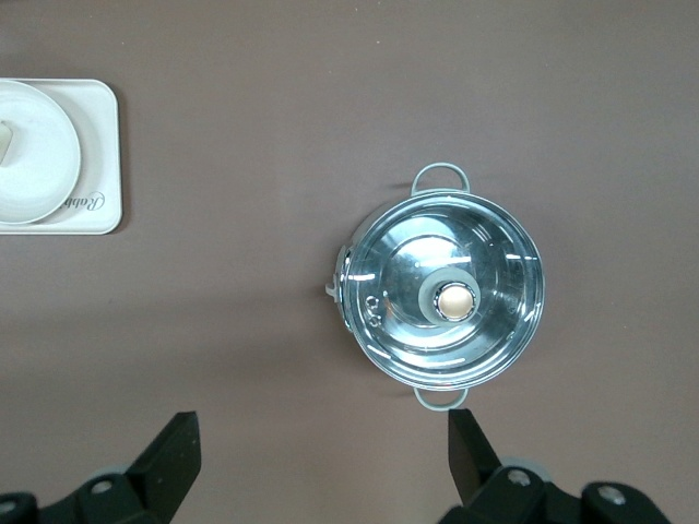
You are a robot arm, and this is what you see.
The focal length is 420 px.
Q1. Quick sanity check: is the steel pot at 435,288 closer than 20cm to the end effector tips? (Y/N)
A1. N

